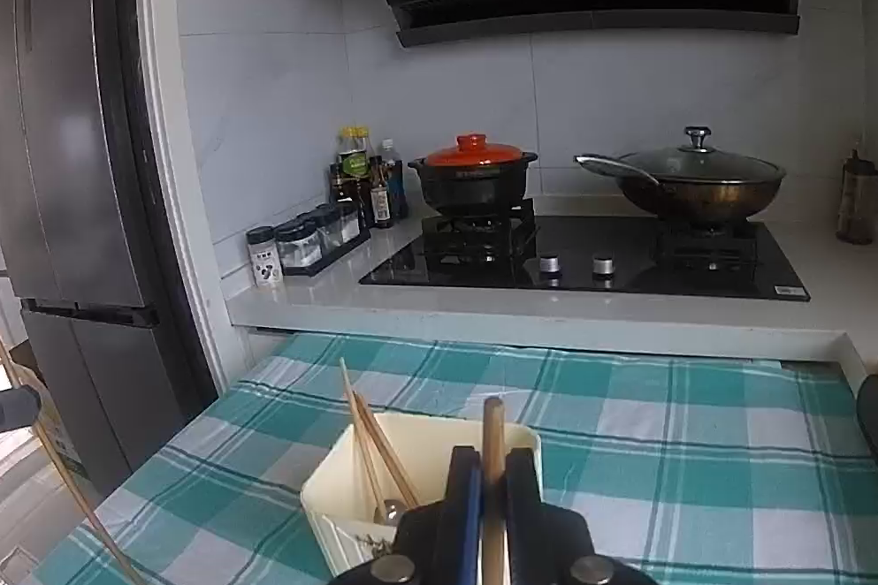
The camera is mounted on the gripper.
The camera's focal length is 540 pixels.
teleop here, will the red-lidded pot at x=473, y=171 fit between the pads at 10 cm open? No
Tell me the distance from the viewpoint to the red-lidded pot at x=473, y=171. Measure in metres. 0.951 m
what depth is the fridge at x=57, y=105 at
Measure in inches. 32.4 in
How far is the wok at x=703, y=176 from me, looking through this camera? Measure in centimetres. 80.1 cm
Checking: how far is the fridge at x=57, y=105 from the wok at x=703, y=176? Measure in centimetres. 128.5 cm
